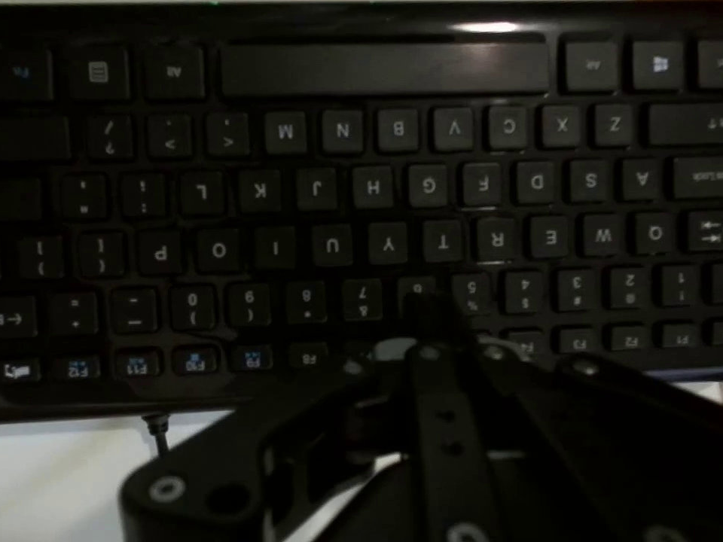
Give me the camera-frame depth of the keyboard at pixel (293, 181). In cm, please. 18.3 centimeters
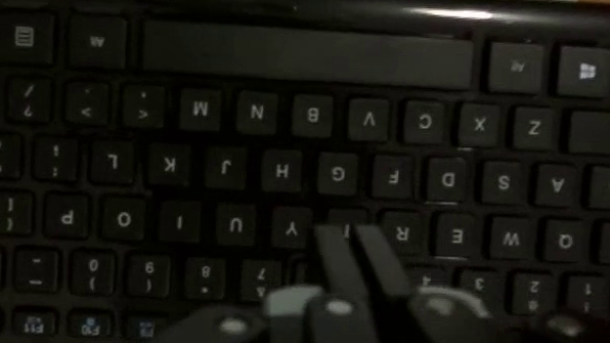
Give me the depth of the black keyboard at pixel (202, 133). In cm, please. 25.0 centimeters
